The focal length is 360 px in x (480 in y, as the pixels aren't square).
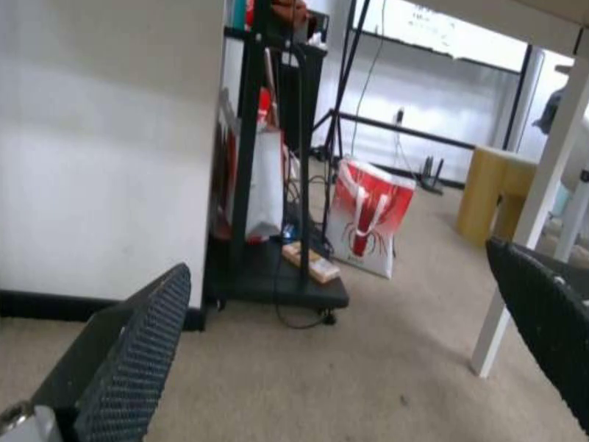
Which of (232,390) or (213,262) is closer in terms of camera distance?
(232,390)

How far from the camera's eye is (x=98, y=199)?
790 mm

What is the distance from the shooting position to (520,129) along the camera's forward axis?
3.003 m

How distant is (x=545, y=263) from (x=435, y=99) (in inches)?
129.38

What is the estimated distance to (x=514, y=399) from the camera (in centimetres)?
92.8

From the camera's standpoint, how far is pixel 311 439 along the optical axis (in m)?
0.707

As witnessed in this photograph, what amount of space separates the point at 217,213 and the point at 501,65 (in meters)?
2.664

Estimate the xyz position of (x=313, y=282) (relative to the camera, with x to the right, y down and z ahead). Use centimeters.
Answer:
(5.9, 13.9, 106.1)

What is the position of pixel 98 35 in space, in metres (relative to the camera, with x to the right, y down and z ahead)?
(-0.379, -0.269, 0.706)

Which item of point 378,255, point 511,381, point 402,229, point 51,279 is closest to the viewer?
point 51,279

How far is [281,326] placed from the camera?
1.000 m

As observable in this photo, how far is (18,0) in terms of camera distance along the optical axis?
672mm

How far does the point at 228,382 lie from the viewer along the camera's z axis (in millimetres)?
793

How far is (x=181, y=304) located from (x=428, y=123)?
3299 mm

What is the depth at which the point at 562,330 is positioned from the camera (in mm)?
80

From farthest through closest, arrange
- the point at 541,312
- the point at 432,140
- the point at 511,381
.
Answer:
the point at 432,140, the point at 511,381, the point at 541,312

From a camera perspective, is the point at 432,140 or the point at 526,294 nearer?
the point at 526,294

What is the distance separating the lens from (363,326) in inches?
42.72

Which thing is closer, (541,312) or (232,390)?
(541,312)

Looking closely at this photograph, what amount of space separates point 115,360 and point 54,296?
920 mm

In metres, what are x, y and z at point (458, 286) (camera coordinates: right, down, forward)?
(0.690, 0.207, 1.473)

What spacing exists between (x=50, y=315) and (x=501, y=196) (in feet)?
6.800

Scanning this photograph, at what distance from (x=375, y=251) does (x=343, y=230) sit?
13.7 centimetres
